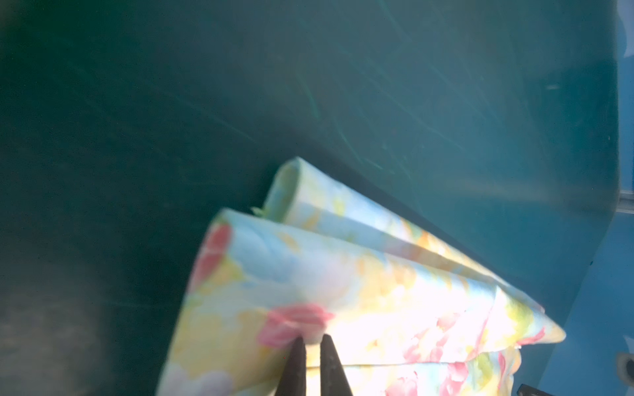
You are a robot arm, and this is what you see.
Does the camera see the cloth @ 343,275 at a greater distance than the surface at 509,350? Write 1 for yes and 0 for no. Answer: 0
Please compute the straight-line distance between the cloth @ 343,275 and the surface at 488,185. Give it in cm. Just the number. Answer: 13.8
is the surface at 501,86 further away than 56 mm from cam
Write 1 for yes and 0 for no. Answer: 1
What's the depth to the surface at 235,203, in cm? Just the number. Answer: 7.1
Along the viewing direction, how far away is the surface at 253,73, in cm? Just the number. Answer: 6.5
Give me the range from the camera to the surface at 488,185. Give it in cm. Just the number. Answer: 15.4
